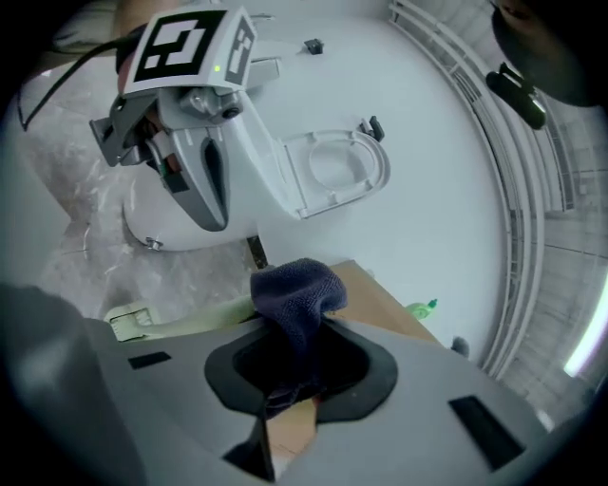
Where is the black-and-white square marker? It is on top of the other gripper device.
Which is further off, the point at x=330, y=196 or the point at x=374, y=313? The point at x=330, y=196
Relative to the camera, is the cloth at x=296, y=296 nearer than the point at x=303, y=129? Yes
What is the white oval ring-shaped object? A toilet seat
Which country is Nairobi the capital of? Kenya
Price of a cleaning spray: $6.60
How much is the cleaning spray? The cleaning spray costs $6.60.
Does the point at x=411, y=211 or the point at x=217, y=265 sit farther from the camera? The point at x=411, y=211
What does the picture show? A fisheye view of a white bathroom with a toilet, a gripper holding a dark cloth, and another gripper device with a black-and-white marker.
Report the depth value at the point at x=330, y=287. Use mm. Say it as you would aloud. Ninety-four millimetres
